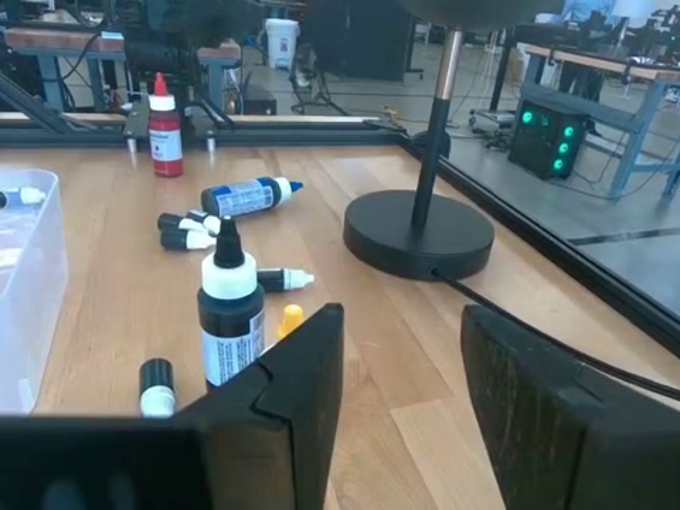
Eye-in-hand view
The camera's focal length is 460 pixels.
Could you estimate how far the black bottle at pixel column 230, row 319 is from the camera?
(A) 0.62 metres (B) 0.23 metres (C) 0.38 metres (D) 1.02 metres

(B) 0.23 metres

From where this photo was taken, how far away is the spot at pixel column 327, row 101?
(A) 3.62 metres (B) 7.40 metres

(A) 3.62 metres

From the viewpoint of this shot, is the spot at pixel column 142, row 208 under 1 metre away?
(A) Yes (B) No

(A) Yes

